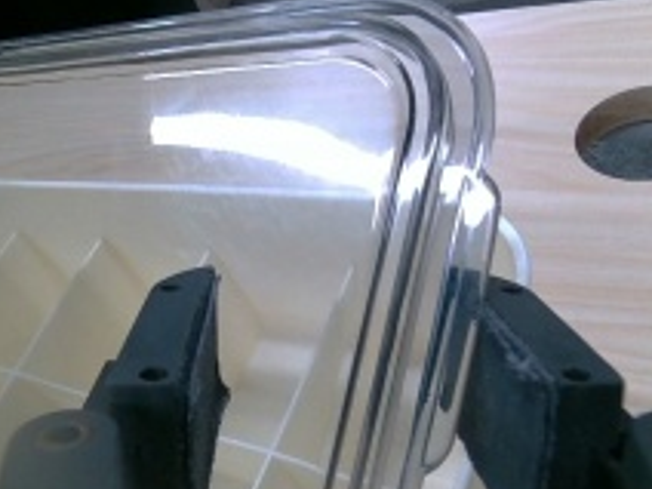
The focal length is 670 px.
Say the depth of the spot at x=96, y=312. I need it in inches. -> Roughly 10.1 in from the viewpoint.
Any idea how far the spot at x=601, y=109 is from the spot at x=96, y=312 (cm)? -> About 21.8 cm, straight-line.
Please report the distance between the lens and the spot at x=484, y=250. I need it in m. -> 0.098 m.
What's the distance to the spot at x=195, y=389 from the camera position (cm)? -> Roughly 7.8 cm.
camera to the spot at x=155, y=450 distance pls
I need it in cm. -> It's roughly 7.3 cm from the lens.
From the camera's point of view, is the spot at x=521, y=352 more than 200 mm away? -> No.
